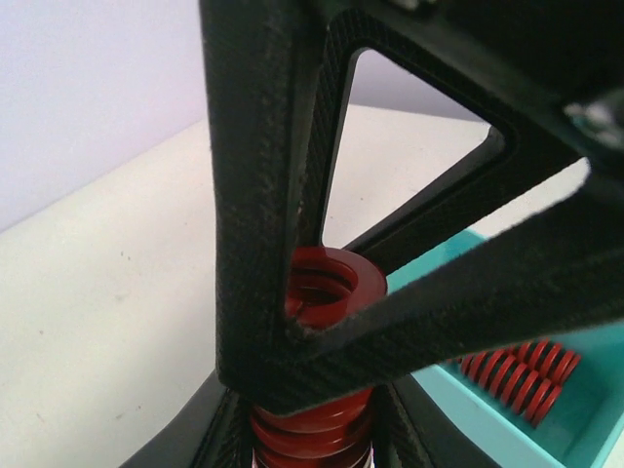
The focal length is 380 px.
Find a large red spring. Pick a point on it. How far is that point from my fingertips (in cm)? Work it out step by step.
Where the fingertips would meet: pixel (313, 375), depth ≈ 9.5 cm
Large red spring: pixel (510, 380), depth ≈ 22.2 cm
Ahead = object depth - fingertip depth = 22.2 - 9.5 = 12.7 cm
Right of the fingertips ≈ 11.6 cm
Down from the fingertips ≈ 4.9 cm
Total distance = √(ahead² + right² + down²) = √(12.7² + 11.6² + 4.9²) = 17.9 cm
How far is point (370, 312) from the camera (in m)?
0.054
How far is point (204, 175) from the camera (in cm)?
50.5
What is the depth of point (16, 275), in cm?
39.2
